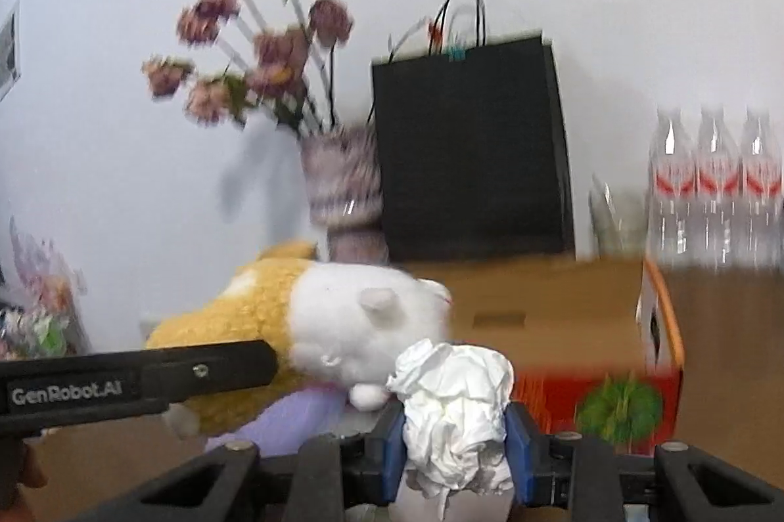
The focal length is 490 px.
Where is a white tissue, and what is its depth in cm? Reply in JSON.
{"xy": [453, 392], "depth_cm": 12.7}
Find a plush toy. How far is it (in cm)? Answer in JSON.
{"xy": [336, 324], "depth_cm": 18.3}
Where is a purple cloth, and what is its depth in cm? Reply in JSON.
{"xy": [307, 413], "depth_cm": 32.6}
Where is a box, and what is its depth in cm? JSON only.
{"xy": [585, 333], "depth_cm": 49.5}
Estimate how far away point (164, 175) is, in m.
1.003
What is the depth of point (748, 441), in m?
0.296
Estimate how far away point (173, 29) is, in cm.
83.8
